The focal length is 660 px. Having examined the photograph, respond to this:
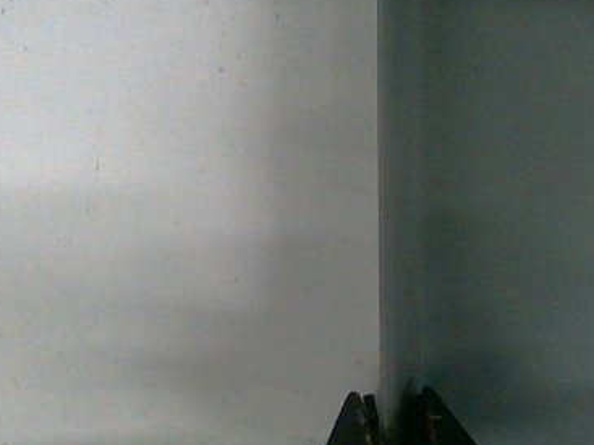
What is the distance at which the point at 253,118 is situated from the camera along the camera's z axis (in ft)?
0.364

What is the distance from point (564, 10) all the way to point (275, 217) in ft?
0.198

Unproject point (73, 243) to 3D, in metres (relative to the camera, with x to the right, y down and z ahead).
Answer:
(-0.035, 0.003, 0.105)

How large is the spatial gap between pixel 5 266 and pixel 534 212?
8.5 cm

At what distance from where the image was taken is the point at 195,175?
109 millimetres

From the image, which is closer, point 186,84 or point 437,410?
point 437,410

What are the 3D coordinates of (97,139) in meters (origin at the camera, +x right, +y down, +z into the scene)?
(-0.032, -0.013, 0.109)

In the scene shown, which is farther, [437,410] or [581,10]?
[581,10]

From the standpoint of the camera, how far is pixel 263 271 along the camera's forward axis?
106 mm

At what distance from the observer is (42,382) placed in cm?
10.1

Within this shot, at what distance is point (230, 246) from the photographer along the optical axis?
4.18 inches

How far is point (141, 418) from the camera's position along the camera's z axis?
0.330 ft

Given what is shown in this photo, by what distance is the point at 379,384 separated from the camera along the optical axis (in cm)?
10.3

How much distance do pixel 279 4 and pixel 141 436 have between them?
76mm

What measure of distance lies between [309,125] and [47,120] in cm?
4.3

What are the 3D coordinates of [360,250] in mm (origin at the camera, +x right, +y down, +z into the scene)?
(10, 4, 107)

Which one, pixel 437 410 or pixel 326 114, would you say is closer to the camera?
pixel 437 410

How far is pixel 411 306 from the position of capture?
4.11 inches

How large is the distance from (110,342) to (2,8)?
0.058 metres

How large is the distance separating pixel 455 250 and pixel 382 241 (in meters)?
0.012

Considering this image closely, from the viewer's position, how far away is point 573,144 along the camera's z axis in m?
0.107
